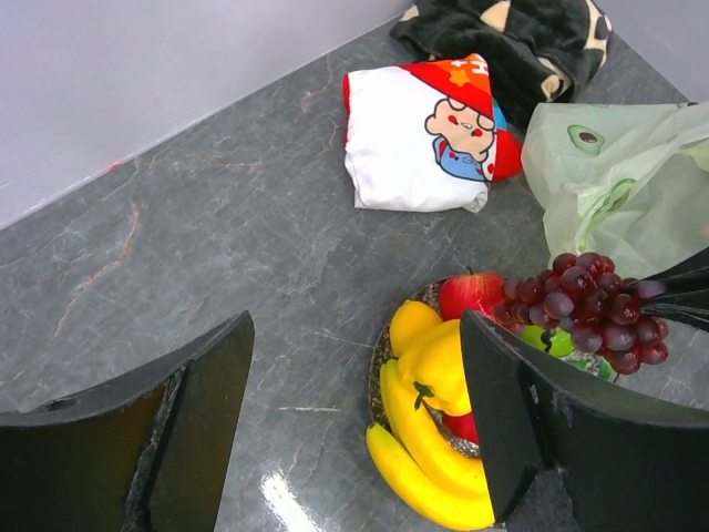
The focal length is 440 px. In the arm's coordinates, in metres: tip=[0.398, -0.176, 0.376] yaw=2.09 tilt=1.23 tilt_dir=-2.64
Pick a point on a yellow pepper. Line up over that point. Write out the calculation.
Yellow pepper: pixel (429, 366)
Going straight down, the gripper lands at: (344, 395)
Gap right in the image ~ 0.071 m
Gap up in the image ~ 0.016 m
Image right, in the arm's axes = (cos(yaw), sin(yaw)) = (cos(2.09), sin(2.09)) = (-0.496, 0.868)
Image up, in the arm's axes = (-sin(yaw), cos(yaw)) = (-0.868, -0.496)
Move = gap right * image right + gap up * image up = 0.071 * (-0.496, 0.868) + 0.016 * (-0.868, -0.496) = (-0.049, 0.054) m
Goal = tip + move = (0.398, -0.176) + (-0.049, 0.054) = (0.349, -0.122) m
Distance to move = sqrt((-0.049)**2 + 0.054**2) = 0.073 m
Lined up already (within 0.02 m)? 0.073 >= 0.02, so no
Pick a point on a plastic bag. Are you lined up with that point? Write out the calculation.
Plastic bag: pixel (616, 172)
Going straight down, the gripper lands at: (344, 395)
Gap right in the image ~ 0.221 m
Gap up in the image ~ 0.161 m
Image right, in the arm's axes = (cos(yaw), sin(yaw)) = (cos(2.09), sin(2.09)) = (-0.496, 0.868)
Image up, in the arm's axes = (-sin(yaw), cos(yaw)) = (-0.868, -0.496)
Move = gap right * image right + gap up * image up = 0.221 * (-0.496, 0.868) + 0.161 * (-0.868, -0.496) = (-0.249, 0.112) m
Goal = tip + move = (0.398, -0.176) + (-0.249, 0.112) = (0.149, -0.064) m
Distance to move = sqrt((-0.249)**2 + 0.112**2) = 0.273 m
Lined up (within 0.02 m)? 0.273 >= 0.02, so no
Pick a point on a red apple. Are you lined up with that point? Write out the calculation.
Red apple: pixel (469, 290)
Going straight down, the gripper lands at: (344, 395)
Gap right in the image ~ 0.128 m
Gap up in the image ~ 0.099 m
Image right, in the arm's axes = (cos(yaw), sin(yaw)) = (cos(2.09), sin(2.09)) = (-0.496, 0.868)
Image up, in the arm's axes = (-sin(yaw), cos(yaw)) = (-0.868, -0.496)
Move = gap right * image right + gap up * image up = 0.128 * (-0.496, 0.868) + 0.099 * (-0.868, -0.496) = (-0.149, 0.062) m
Goal = tip + move = (0.398, -0.176) + (-0.149, 0.062) = (0.249, -0.114) m
Distance to move = sqrt((-0.149)**2 + 0.062**2) = 0.161 m
Lined up (within 0.02 m)? 0.161 >= 0.02, so no
